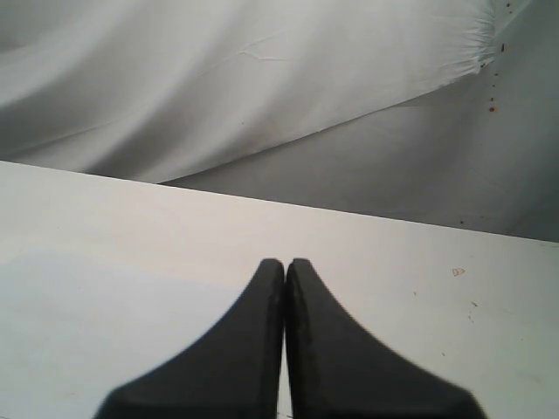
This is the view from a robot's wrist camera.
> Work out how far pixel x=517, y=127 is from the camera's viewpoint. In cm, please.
Approximately 84.0 centimeters.
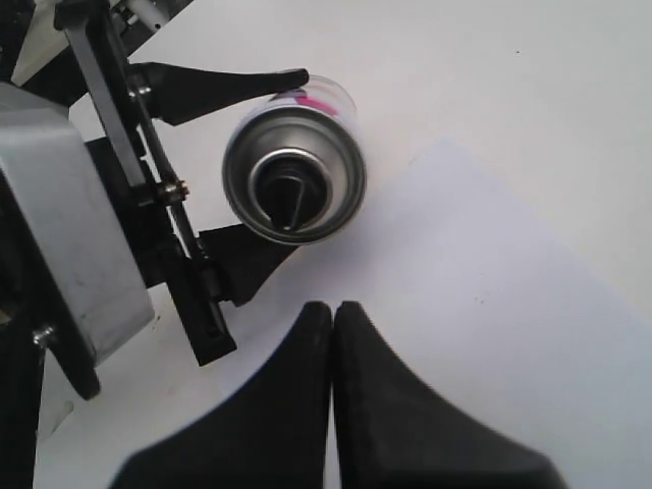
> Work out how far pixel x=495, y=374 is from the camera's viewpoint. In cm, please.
Approximately 25.1 centimeters.
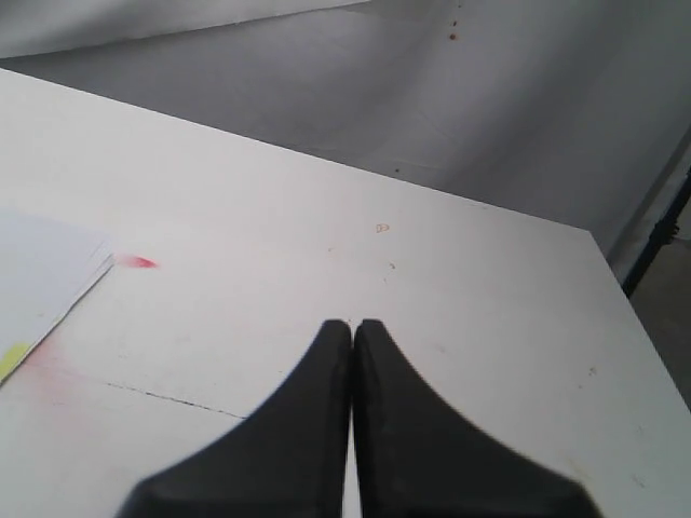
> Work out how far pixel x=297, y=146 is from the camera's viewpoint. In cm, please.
Approximately 99.0 centimeters.
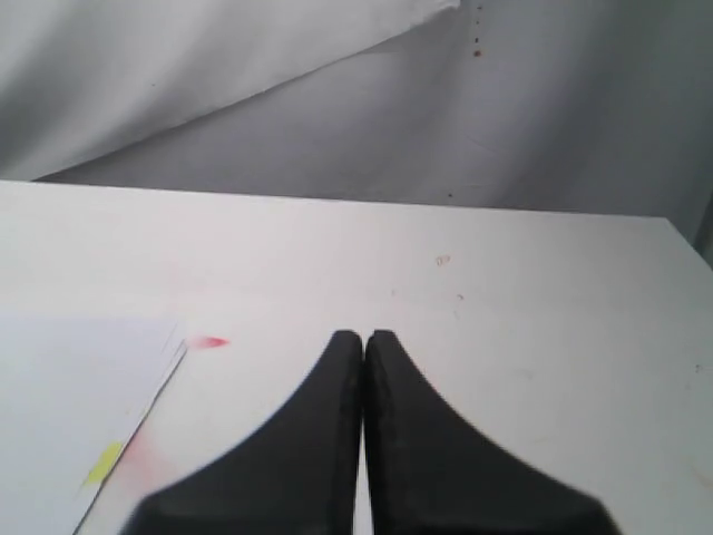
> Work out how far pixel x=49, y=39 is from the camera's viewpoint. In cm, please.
Approximately 89.9 centimeters.
